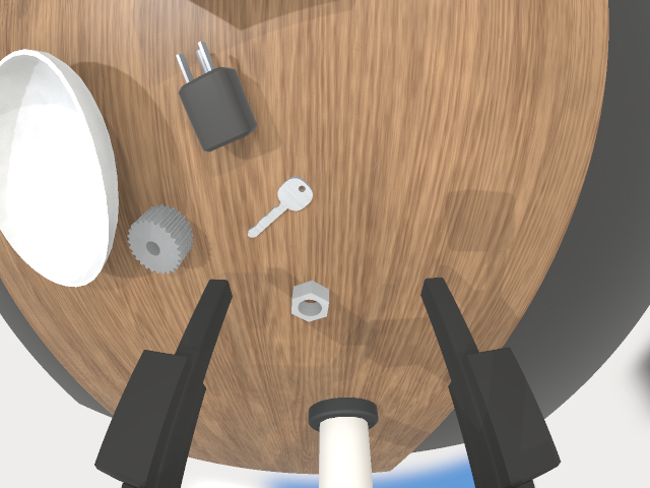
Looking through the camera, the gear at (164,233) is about 15.1 centimetres away.
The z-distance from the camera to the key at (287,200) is 16.1 centimetres.
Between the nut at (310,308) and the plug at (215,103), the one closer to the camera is the plug.
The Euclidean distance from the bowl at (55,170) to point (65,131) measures 3.7 centimetres.
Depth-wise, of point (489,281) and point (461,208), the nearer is point (461,208).
